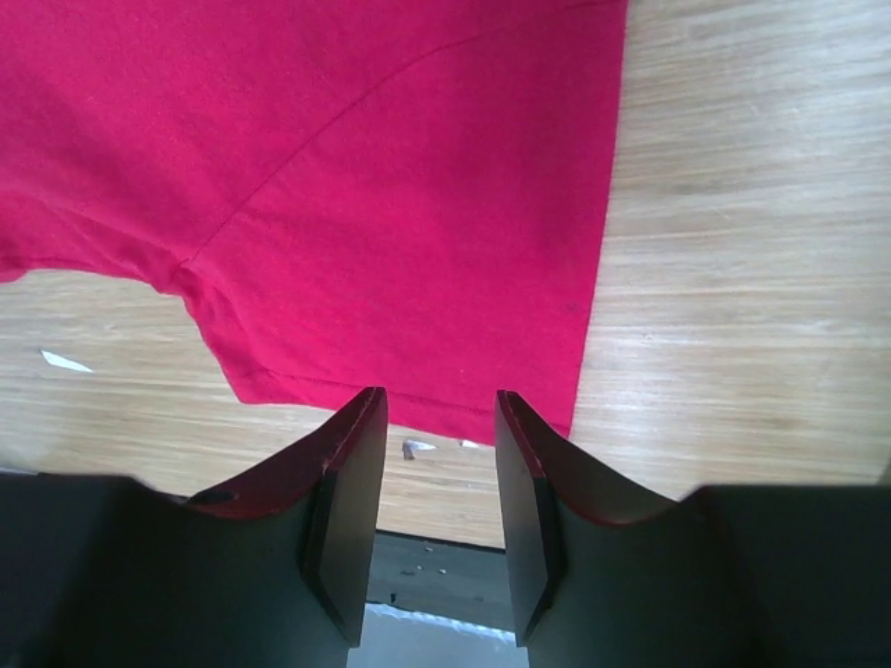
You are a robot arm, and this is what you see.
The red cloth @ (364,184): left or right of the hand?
To line up with the red cloth, the gripper must shift left.
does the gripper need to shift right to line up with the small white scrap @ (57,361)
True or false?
false
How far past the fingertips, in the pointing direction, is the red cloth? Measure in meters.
The gripper's remaining advance to be level with the red cloth is 0.070 m.
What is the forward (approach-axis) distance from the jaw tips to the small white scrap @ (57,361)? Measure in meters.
Counting only the direction the gripper points, the small white scrap @ (57,361) is ahead of the jaw tips by 0.117 m.
